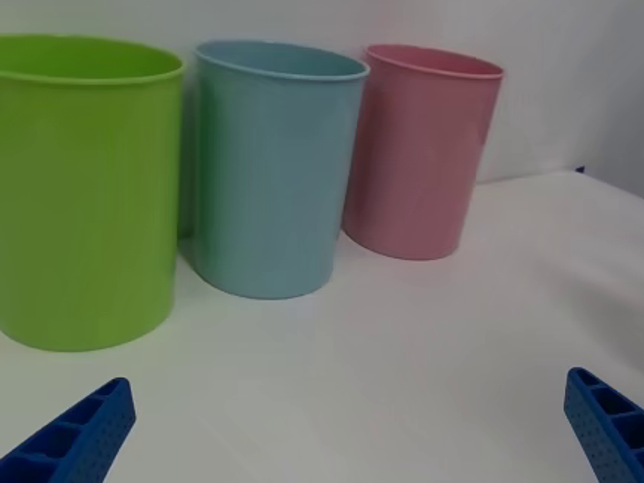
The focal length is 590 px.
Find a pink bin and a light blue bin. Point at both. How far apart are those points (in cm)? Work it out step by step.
Pink bin: at (420, 150), depth ≈ 60.8 cm
Light blue bin: at (271, 171), depth ≈ 49.3 cm
Difference across the image ≈ 14.2 cm
Depth difference = 60.8 - 49.3 = 11.5 cm
Distance = √(difference across the image² + depth difference²) = √(14.2² + 11.5²) = 18.3 cm
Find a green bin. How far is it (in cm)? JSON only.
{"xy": [84, 193], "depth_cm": 40.2}
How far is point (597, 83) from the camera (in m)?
1.00
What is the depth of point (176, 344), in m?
0.47
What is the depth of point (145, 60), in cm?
48.8
